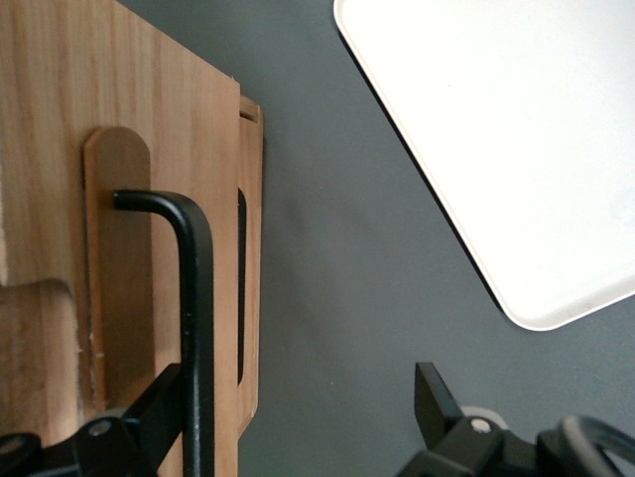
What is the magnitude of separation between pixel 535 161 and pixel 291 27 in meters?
0.267

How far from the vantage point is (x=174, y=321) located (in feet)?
0.572

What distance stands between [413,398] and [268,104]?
13.68 inches

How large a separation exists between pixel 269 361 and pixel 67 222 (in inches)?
13.95

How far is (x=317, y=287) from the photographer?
16.31 inches

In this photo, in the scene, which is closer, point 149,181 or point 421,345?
point 149,181

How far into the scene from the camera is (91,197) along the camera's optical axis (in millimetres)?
125

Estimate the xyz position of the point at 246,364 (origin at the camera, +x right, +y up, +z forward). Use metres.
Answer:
(-0.078, -0.130, 0.395)

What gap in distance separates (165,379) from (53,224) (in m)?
0.060

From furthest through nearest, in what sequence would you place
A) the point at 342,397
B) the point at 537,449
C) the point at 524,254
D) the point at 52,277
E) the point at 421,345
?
1. the point at 342,397
2. the point at 421,345
3. the point at 524,254
4. the point at 52,277
5. the point at 537,449

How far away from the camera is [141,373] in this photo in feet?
0.493

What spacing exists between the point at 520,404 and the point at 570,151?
253 millimetres

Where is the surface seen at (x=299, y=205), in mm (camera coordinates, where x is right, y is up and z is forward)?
(-24, 36, 405)

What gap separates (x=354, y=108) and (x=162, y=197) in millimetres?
285

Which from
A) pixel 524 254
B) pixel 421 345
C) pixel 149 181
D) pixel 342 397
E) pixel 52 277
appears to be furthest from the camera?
pixel 342 397

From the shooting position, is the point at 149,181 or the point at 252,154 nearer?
the point at 149,181

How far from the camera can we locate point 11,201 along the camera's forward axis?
0.336 feet

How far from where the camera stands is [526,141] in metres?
0.348

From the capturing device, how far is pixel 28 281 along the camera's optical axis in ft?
0.349

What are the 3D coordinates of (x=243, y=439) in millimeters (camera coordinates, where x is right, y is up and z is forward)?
(-97, -247, 467)

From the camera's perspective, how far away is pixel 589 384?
1.210 ft

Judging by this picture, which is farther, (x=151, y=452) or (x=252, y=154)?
(x=252, y=154)

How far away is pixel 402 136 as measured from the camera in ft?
1.197
